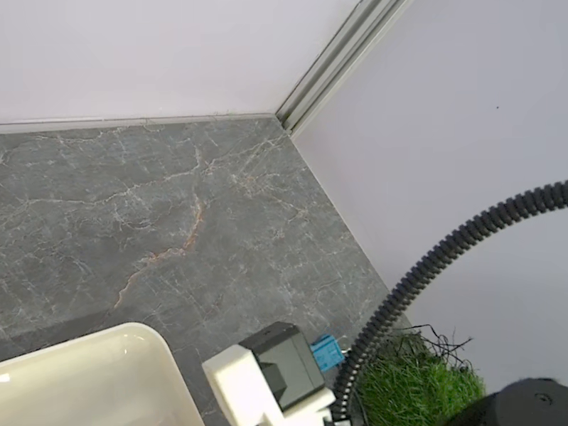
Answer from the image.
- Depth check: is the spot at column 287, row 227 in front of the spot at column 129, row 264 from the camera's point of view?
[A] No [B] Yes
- A
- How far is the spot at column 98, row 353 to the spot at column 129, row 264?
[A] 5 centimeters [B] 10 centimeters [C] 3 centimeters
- B
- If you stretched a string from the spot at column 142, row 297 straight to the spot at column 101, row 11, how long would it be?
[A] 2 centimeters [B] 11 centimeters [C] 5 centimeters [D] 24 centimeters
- D
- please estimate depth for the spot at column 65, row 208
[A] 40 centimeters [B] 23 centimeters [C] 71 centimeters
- A
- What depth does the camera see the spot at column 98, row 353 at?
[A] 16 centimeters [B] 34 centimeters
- B
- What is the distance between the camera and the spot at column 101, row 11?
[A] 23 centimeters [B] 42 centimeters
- B
